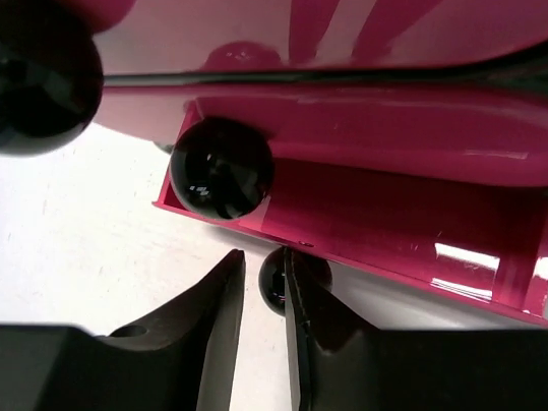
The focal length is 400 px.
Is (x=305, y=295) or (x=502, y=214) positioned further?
(x=502, y=214)

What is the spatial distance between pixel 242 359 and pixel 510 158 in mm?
173

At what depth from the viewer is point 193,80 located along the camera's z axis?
9.6cm

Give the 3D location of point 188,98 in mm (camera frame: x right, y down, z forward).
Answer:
(-22, -28, 106)

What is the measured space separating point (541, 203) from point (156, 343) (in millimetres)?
125

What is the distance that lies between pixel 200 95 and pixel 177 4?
0.118 feet

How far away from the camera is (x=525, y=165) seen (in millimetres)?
80

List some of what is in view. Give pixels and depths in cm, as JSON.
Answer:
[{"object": "small black knob", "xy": [271, 277], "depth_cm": 16.0}]

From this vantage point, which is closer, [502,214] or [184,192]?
[184,192]

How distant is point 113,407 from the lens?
0.158 ft

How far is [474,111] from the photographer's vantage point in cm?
6.6

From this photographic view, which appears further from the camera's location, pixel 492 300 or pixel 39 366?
pixel 492 300

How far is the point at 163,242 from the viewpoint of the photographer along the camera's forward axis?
0.881ft

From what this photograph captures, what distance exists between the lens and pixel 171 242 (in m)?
0.26

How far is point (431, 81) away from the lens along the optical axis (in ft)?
0.21

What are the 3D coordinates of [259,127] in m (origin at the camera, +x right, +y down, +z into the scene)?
(-0.004, -0.022, 0.112)

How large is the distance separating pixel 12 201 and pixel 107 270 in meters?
0.20

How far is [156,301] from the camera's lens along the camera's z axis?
0.26 metres
